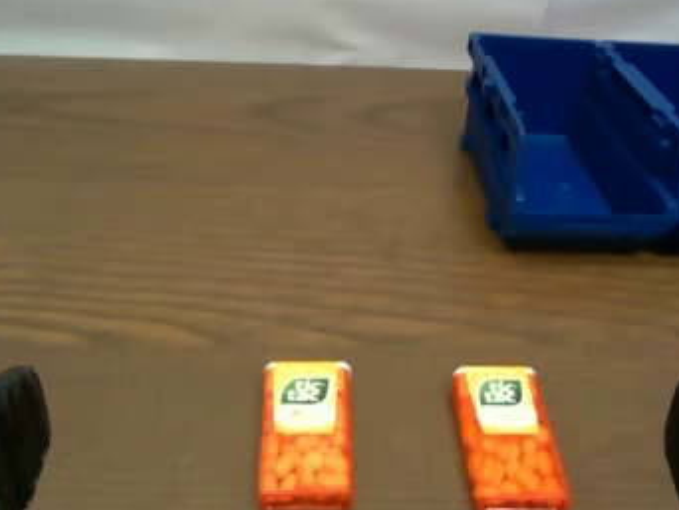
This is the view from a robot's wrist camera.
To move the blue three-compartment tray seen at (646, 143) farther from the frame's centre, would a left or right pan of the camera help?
Left.
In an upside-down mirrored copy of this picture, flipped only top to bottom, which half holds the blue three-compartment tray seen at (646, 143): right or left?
Right.
